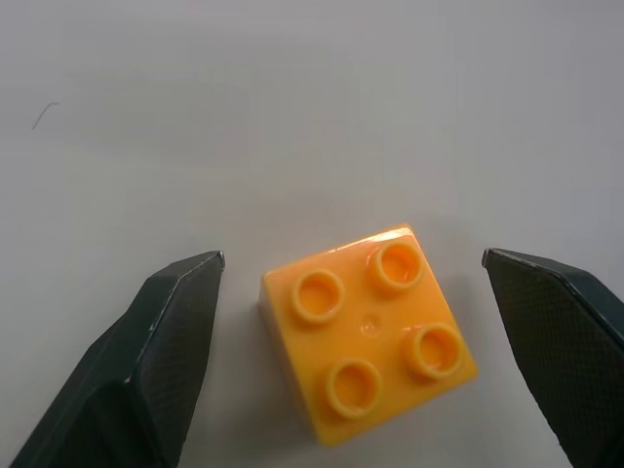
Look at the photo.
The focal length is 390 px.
Q: Give me the range from the camera to pixel x=459, y=385. Measure in metres. Use a full sentence.
A: Looking through the camera, pixel x=459, y=385 is about 0.081 meters away.
Q: dist the yellow cube @ x=370, y=332 to pixel x=392, y=243? Measure in metres. Use a full sentence.
A: Between the yellow cube @ x=370, y=332 and pixel x=392, y=243, the distance is 0.020 meters.
Q: From pixel x=587, y=331, how far is pixel x=38, y=126? Measure in metres. Use a full sentence.
A: A string stretched from pixel x=587, y=331 to pixel x=38, y=126 would measure 0.145 meters.
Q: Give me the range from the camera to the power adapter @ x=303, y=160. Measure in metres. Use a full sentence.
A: I don't see the power adapter anywhere in the frame.
